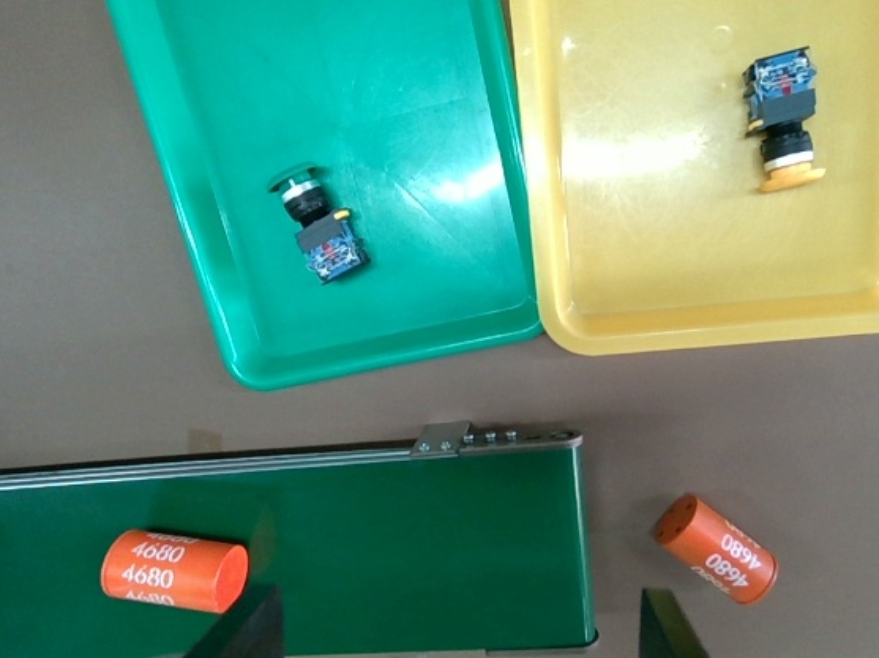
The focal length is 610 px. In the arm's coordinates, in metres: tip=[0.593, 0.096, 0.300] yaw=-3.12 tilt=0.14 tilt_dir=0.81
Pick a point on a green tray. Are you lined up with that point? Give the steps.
Green tray: at (392, 95)
Where the gripper would land: (528, 375)
Gap right in the picture ~ -0.093 m
Gap up in the picture ~ 0.198 m
Picture right, in the arm's axes = (cos(yaw), sin(yaw)) = (cos(-3.12), sin(-3.12)) = (-1.000, -0.022)
Picture up, in the arm's axes = (-sin(yaw), cos(yaw)) = (0.022, -1.000)
Move = gap right * picture right + gap up * picture up = -0.093 * (-1.000, -0.022) + 0.198 * (0.022, -1.000) = (0.097, -0.196) m
New position = tip + move = (0.593, 0.096) + (0.097, -0.196) = (0.690, -0.100) m
Distance to move = sqrt(0.097**2 + (-0.196)**2) = 0.219 m
Lined up (within 0.02 m)? 0.219 >= 0.02, so no
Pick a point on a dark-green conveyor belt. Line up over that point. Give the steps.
Dark-green conveyor belt: at (392, 537)
Where the gripper would land: (528, 375)
Gap right in the picture ~ -0.092 m
Gap up in the picture ~ -0.103 m
Picture right, in the arm's axes = (cos(yaw), sin(yaw)) = (cos(-3.12), sin(-3.12)) = (-1.000, -0.022)
Picture up, in the arm's axes = (-sin(yaw), cos(yaw)) = (0.022, -1.000)
Move = gap right * picture right + gap up * picture up = -0.092 * (-1.000, -0.022) + (-0.103) * (0.022, -1.000) = (0.090, 0.105) m
New position = tip + move = (0.593, 0.096) + (0.090, 0.105) = (0.683, 0.201) m
Distance to move = sqrt(0.090**2 + 0.105**2) = 0.138 m
Lined up before moving (within 0.02 m)? 0.138 >= 0.02, so no
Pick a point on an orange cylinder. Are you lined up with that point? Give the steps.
Orange cylinder: at (174, 572)
Where the gripper would land: (528, 375)
Gap right in the picture ~ -0.241 m
Gap up in the picture ~ -0.122 m
Picture right, in the arm's axes = (cos(yaw), sin(yaw)) = (cos(-3.12), sin(-3.12)) = (-1.000, -0.022)
Picture up, in the arm's axes = (-sin(yaw), cos(yaw)) = (0.022, -1.000)
Move = gap right * picture right + gap up * picture up = -0.241 * (-1.000, -0.022) + (-0.122) * (0.022, -1.000) = (0.238, 0.127) m
New position = tip + move = (0.593, 0.096) + (0.238, 0.127) = (0.831, 0.223) m
Distance to move = sqrt(0.238**2 + 0.127**2) = 0.270 m
Lined up (within 0.02 m)? 0.270 >= 0.02, so no
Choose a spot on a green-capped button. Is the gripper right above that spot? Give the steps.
Green-capped button: at (319, 226)
Where the gripper would land: (528, 375)
Gap right in the picture ~ -0.141 m
Gap up in the picture ~ 0.110 m
Picture right, in the arm's axes = (cos(yaw), sin(yaw)) = (cos(-3.12), sin(-3.12)) = (-1.000, -0.022)
Picture up, in the arm's axes = (-sin(yaw), cos(yaw)) = (0.022, -1.000)
Move = gap right * picture right + gap up * picture up = -0.141 * (-1.000, -0.022) + 0.110 * (0.022, -1.000) = (0.143, -0.107) m
New position = tip + move = (0.593, 0.096) + (0.143, -0.107) = (0.736, -0.011) m
Distance to move = sqrt(0.143**2 + (-0.107)**2) = 0.179 m
Lined up (within 0.02 m)? 0.179 >= 0.02, so no
